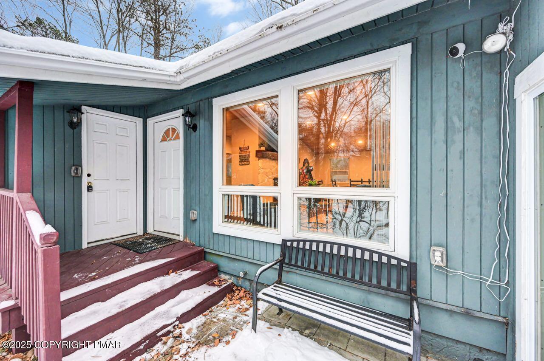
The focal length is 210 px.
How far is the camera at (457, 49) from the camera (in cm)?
158.1
